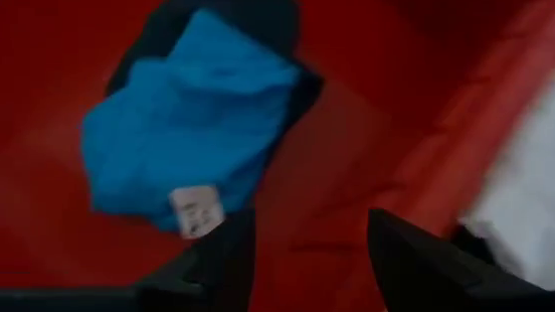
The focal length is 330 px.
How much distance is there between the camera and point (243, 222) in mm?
90

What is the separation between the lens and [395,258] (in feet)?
0.272

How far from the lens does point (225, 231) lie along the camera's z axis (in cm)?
8.3

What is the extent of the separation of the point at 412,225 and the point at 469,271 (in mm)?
25

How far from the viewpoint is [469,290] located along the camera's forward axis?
0.056 metres

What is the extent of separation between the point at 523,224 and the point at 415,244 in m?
0.261

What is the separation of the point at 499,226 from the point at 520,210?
25 mm

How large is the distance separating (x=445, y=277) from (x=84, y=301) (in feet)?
0.200

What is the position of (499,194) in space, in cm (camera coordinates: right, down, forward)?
(19.0, 3.3, 26.9)

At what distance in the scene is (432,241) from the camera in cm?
7.7

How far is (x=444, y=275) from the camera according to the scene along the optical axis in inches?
2.45

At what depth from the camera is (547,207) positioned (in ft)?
0.887

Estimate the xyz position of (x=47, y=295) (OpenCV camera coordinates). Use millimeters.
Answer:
(-25, 15, 35)

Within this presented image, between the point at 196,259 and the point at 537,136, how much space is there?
337mm

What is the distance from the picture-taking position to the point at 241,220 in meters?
0.092

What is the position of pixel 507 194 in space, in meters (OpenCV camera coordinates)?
(0.198, 0.033, 0.269)

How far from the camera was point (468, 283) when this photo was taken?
2.31 inches

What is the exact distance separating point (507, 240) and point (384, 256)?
0.241 m
